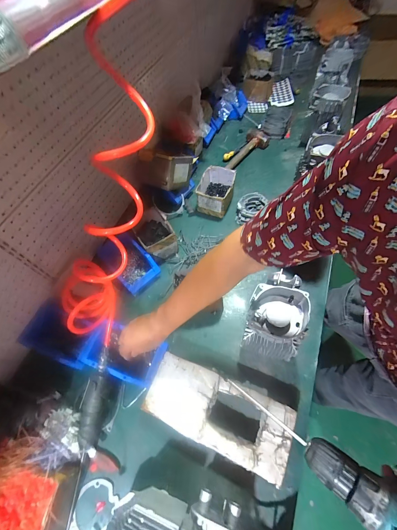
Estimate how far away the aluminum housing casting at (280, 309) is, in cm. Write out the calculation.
Opposite edges: (282, 269), (264, 356)
Actual size ≈ 19.3 cm
Size in the image = √((282 - 264)² + (356 - 269)²) = 89 px
Focal length ≈ 240 px
Distance = focal length · actual size / size in the image = 240 · 19.3 / 89 = 52.0 cm
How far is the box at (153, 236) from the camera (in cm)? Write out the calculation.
Opposite edges: (143, 212), (176, 253)
Actual size ≈ 17.3 cm
Size in the image = √((176 - 143)² + (253 - 212)²) = 53 px
Distance = focal length · actual size / size in the image = 240 · 17.3 / 53 = 78.3 cm
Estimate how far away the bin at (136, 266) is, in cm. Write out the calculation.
Opposite edges: (105, 239), (148, 285)
Actual size ≈ 19.8 cm
Size in the image = √((148 - 105)² + (285 - 239)²) = 63 px
Distance = focal length · actual size / size in the image = 240 · 19.8 / 63 = 75.4 cm
